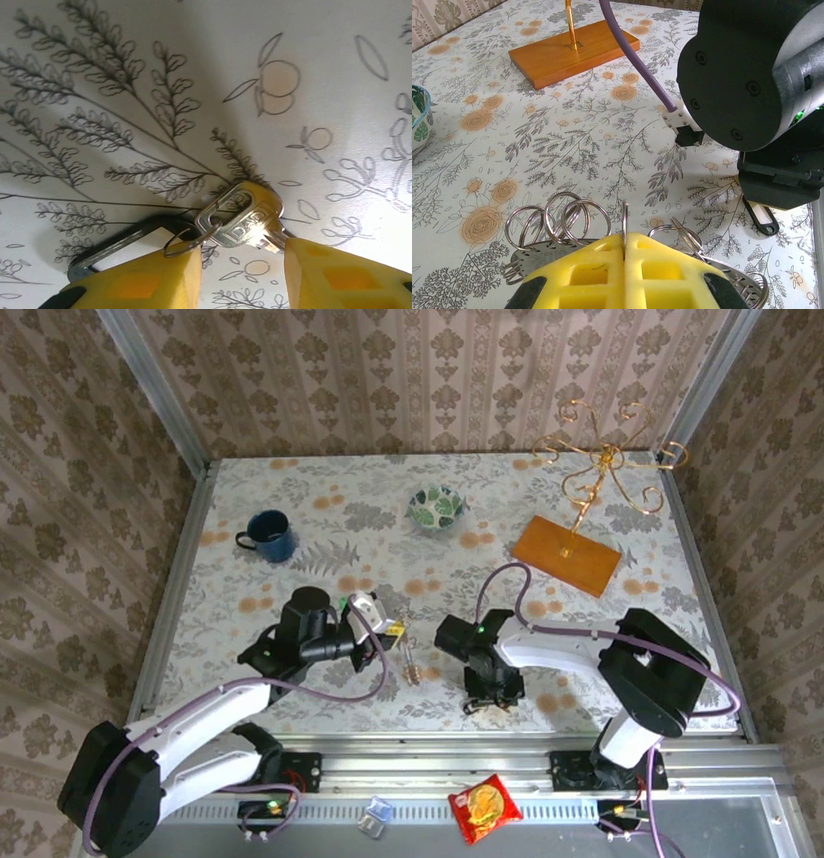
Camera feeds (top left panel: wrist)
Q: Robot, is the single silver key seen at (241, 215) under 3 centimetres from your finger tips? Return a boolean.
A: True
